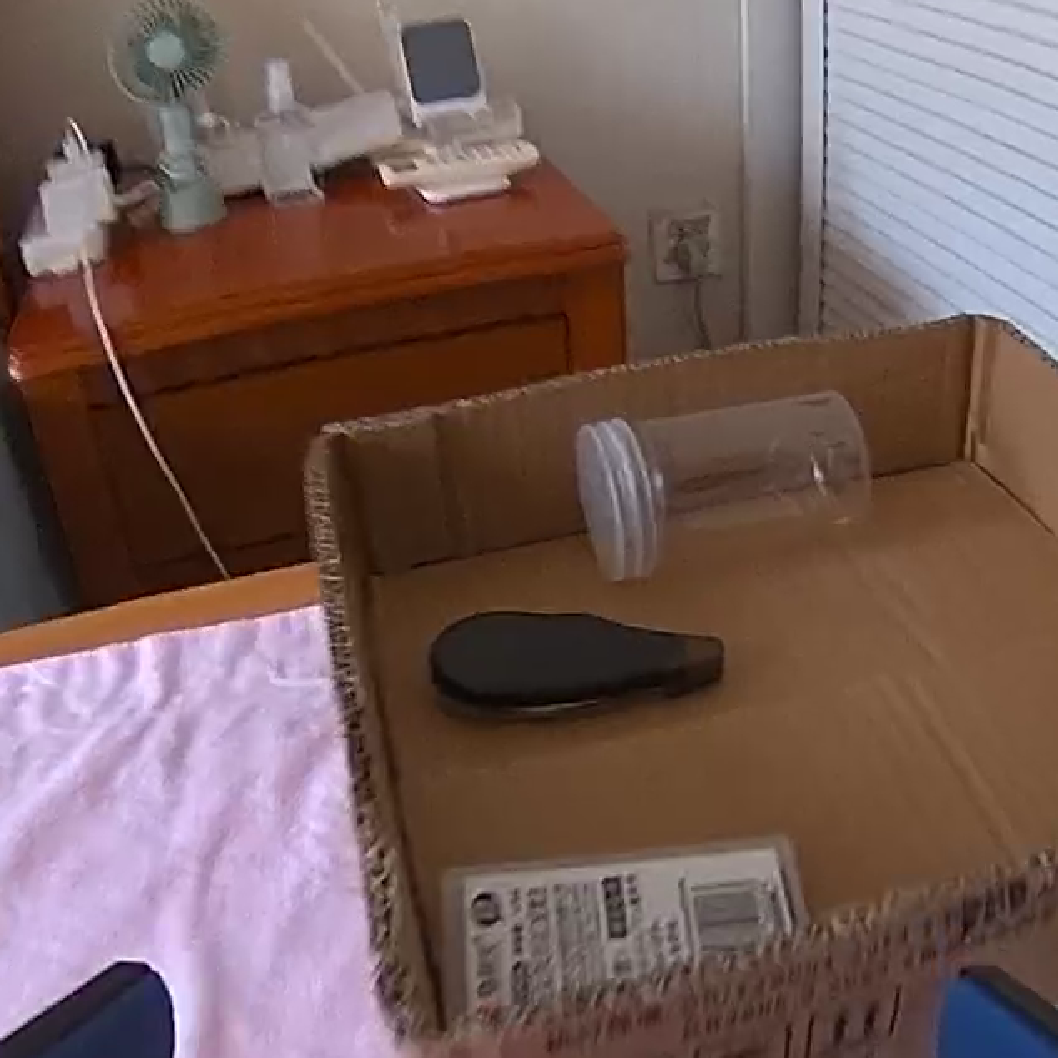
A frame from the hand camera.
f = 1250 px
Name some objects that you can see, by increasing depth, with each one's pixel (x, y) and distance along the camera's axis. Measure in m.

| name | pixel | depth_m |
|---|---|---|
| white labeled package | [524, 935] | 0.291 |
| black handheld tool | [506, 663] | 0.366 |
| clear plastic jar | [641, 484] | 0.392 |
| wooden nightstand | [241, 337] | 0.867 |
| white power strip | [75, 207] | 0.939 |
| white plastic bottle | [286, 134] | 0.989 |

